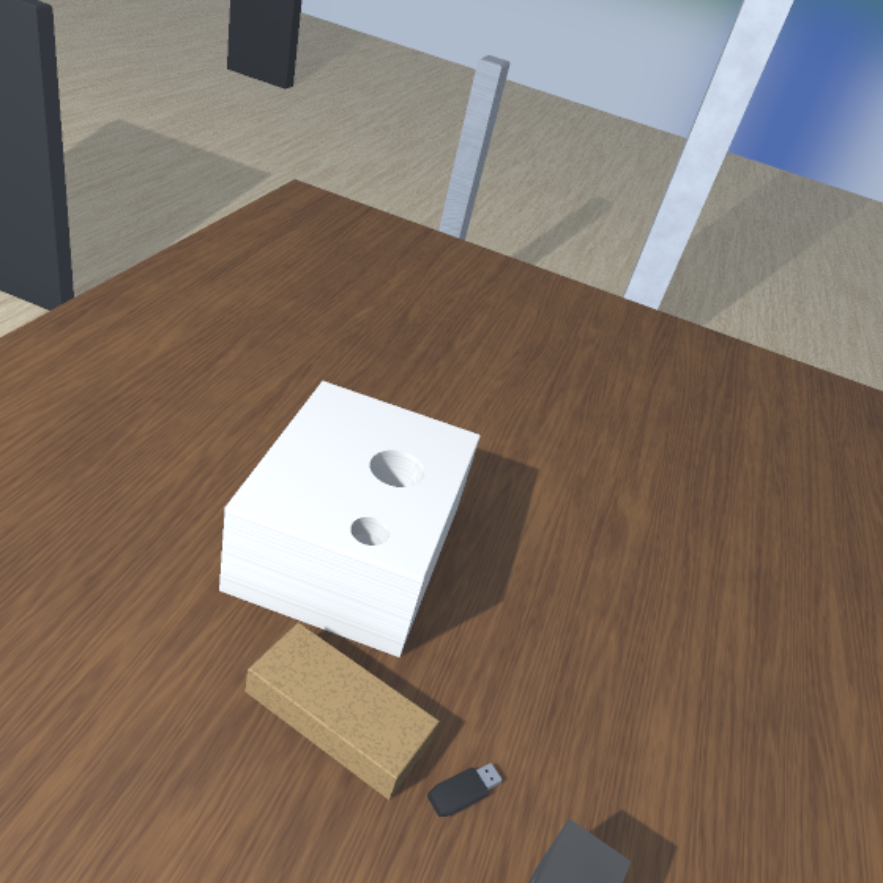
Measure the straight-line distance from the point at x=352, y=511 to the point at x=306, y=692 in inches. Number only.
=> 4.5
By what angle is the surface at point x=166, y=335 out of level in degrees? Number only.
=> 0
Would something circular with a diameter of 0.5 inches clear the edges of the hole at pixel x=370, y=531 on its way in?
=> yep
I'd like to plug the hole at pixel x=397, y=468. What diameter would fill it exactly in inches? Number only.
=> 1.6
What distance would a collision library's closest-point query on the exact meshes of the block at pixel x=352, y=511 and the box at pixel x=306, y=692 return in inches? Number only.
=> 0.8
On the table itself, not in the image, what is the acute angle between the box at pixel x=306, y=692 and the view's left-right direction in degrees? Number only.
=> 32
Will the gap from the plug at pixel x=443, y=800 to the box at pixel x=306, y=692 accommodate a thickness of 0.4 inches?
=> yep
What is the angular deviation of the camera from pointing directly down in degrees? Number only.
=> 53
